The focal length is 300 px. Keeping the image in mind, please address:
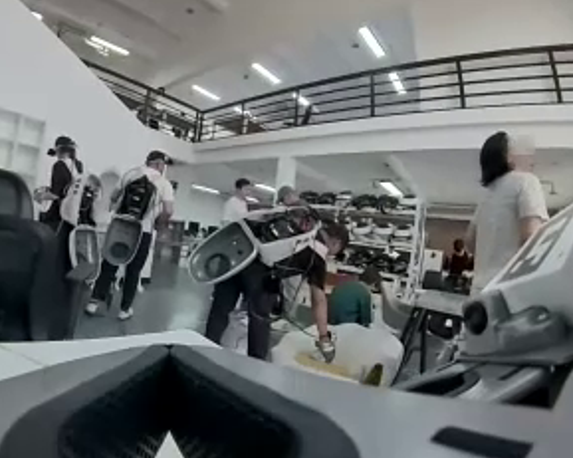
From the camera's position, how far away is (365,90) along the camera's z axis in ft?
14.498

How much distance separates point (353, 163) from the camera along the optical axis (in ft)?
15.984

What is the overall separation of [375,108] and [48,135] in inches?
168.60

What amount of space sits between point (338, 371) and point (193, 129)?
4.948m

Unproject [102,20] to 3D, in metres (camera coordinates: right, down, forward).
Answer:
(-3.695, -4.729, 4.827)

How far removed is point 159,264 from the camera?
16.904 feet

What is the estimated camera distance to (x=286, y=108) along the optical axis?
504.2 cm

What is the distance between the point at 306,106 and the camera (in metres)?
5.001

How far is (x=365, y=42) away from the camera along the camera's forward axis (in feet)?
16.202

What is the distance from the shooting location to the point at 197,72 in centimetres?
575.9

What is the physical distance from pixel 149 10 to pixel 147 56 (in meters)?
1.336

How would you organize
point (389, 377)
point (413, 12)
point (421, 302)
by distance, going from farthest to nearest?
1. point (413, 12)
2. point (421, 302)
3. point (389, 377)

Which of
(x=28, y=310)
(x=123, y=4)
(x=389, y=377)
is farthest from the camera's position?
(x=123, y=4)

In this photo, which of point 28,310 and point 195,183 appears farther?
point 195,183

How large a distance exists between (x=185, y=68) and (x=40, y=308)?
658.9 cm

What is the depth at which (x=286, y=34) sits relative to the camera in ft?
15.733

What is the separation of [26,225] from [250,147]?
457.3cm

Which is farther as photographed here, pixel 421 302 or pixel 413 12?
pixel 413 12

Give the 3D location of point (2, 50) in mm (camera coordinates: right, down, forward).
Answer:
(-2664, -1852, 1753)

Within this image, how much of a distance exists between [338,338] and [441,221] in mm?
5751

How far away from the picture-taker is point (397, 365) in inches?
70.41

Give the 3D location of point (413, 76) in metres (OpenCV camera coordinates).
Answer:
(1.881, -2.029, 4.080)
